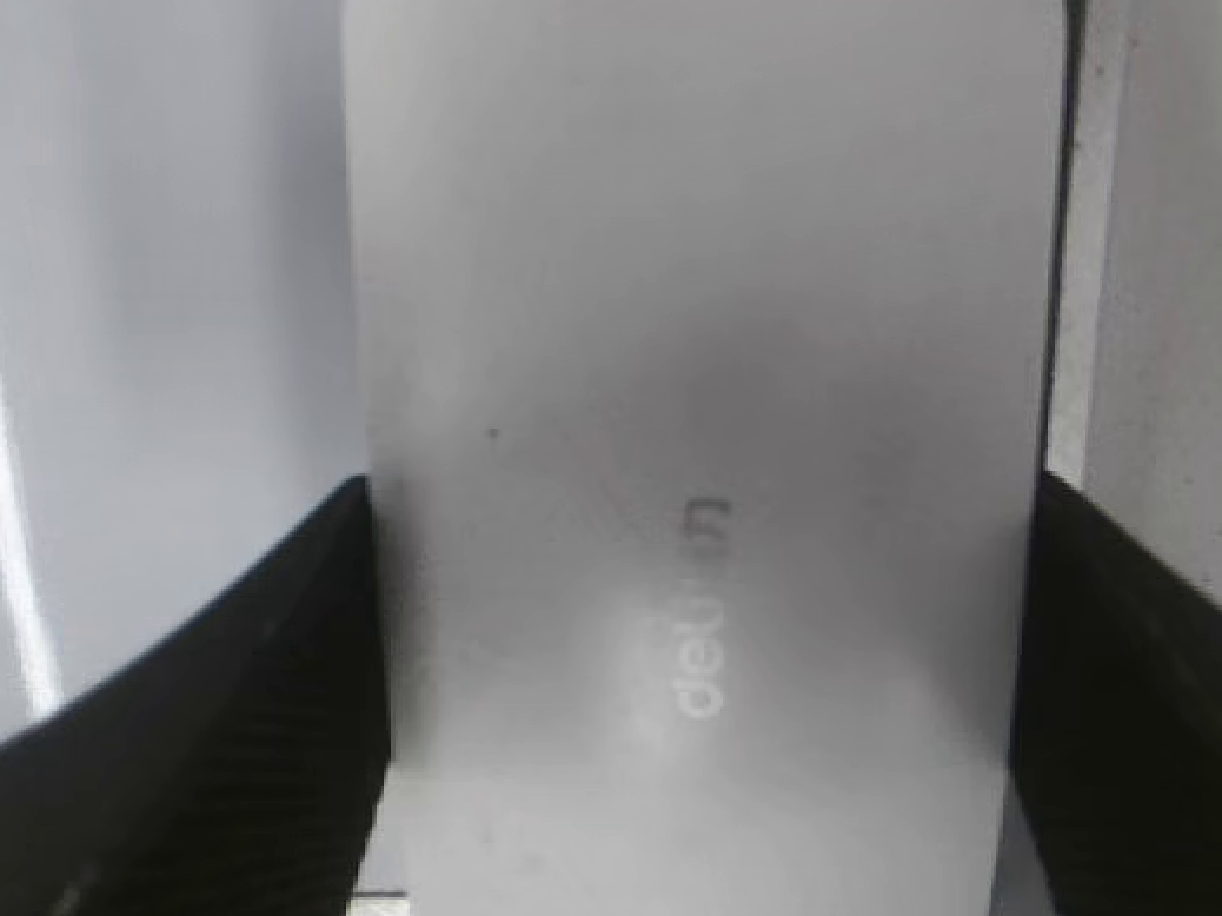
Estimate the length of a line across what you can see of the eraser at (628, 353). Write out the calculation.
Real size ≈ 6.0 cm
Endpoints: (361, 353), (1044, 353)
Apparent size = 1044 − 361 = 683 px
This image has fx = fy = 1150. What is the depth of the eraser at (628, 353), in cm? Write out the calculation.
Depth = focal length × real size / apparent size = 1150 × 6.0 / 683 = 10.1 cm
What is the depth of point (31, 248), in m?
0.13
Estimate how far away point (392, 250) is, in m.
0.10
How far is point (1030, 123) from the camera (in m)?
0.10
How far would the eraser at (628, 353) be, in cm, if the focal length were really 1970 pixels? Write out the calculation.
Depth = focal length × real size / apparent size = 1970 × 6.0 / 683 = 17.3 cm
